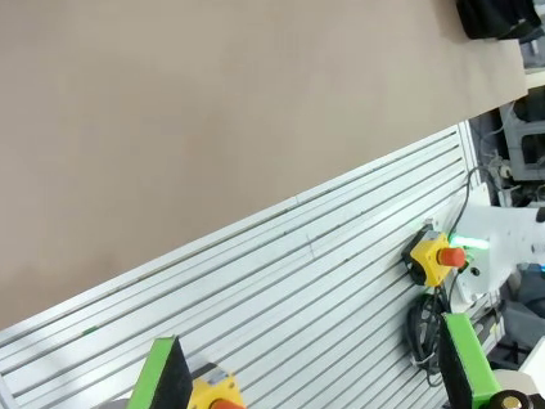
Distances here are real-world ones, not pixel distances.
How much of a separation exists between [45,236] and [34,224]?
1.4cm

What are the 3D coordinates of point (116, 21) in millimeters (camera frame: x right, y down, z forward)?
(-146, -167, 394)

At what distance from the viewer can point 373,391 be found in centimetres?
80.6

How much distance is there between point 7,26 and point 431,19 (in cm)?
61.2

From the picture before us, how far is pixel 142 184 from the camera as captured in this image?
1.358ft

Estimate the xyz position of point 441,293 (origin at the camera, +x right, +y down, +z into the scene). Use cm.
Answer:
(33.2, 17.8, 87.2)

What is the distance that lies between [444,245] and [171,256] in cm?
50.6

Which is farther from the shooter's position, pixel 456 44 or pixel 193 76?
pixel 456 44

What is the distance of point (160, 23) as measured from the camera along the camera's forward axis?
0.420m

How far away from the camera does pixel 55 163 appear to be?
0.366 meters

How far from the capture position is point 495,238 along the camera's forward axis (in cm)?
85.0

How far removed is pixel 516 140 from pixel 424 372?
6.729 feet

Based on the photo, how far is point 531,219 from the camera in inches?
31.41

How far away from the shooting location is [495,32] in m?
0.708

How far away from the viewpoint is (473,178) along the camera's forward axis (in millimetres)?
999

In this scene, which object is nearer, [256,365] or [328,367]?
[256,365]

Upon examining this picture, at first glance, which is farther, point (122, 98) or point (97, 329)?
point (97, 329)

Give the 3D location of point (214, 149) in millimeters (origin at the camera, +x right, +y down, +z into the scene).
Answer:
(-58, -54, 458)

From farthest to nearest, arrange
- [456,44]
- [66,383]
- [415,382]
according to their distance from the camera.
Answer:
[415,382] → [456,44] → [66,383]

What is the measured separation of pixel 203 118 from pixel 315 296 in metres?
0.381

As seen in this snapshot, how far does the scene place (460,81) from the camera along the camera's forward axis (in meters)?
0.731

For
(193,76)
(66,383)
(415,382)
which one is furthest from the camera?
(415,382)

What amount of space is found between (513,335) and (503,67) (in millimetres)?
2071
